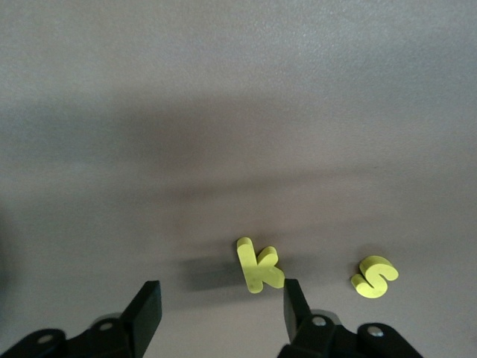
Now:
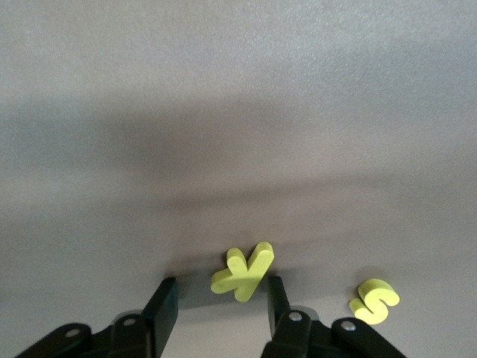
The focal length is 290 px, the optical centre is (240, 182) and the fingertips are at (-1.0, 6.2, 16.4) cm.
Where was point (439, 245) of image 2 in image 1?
[435, 224]
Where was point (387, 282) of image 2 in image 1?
[386, 258]
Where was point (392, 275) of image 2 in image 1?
[391, 252]
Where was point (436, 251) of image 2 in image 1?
[432, 230]
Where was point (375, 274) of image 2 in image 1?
[375, 250]
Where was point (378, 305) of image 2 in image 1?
[378, 280]
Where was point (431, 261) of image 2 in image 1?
[428, 239]
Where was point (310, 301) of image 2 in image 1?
[314, 277]
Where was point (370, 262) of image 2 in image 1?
[371, 239]
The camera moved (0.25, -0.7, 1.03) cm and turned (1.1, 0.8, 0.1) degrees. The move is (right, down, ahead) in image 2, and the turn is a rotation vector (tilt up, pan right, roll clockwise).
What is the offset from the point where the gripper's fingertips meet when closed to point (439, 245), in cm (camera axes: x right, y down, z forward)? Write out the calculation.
Match in image 1: (435, 224)
Lens distortion: small
Without the rotation = (435, 224) rotated by (-1.1, -0.8, -0.1) degrees = (430, 229)
Parallax in y = 229 - 245 = -16 px
Pixels from centre = 229 - 182 = 47 px
Depth = (focal length × move down - pixels from centre × move ahead) / parallax = (290 × (-0.7) - 47 × 1.03) / (-16) = (-203 - 48.41) / (-16) = -251.41 / (-16) = 15.7 cm
Right of the camera ≈ 10.9 cm
Down from the camera ≈ 3.5 cm
From the fingertips = (right, down, depth) - fingertips = (10.9, 3.5, 15.7) - (-1.0, 6.2, 16.4) = (11.9, -2.7, -0.7) cm
Would the fingertips close on that exact spot? no
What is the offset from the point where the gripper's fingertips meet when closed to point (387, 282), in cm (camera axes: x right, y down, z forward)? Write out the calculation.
Match in image 1: (386, 258)
Lens distortion: small
Without the rotation = (386, 258) rotated by (-1.1, -0.8, -0.1) degrees = (382, 263)
Parallax in y = 263 - 282 = -19 px
Pixels from centre = 263 - 182 = 81 px
Depth = (focal length × move down - pixels from centre × move ahead) / parallax = (290 × (-0.7) - 81 × 1.03) / (-19) = (-203 - 83.43) / (-19) = -286.43 / (-19) = 15.1 cm
Right of the camera = (x - centre x) × depth / focal length = (387 - 240) × 15.1 / 290 = 7.7 cm
Down from the camera = (y - centre y) × depth / focal length = (282 - 182) × 15.1 / 290 = 5.2 cm
From the fingertips = (right, down, depth) - fingertips = (7.7, 5.2, 15.1) - (-1.0, 6.2, 16.4) = (8.7, -1.0, -1.3) cm
Would the fingertips close on that exact spot? no
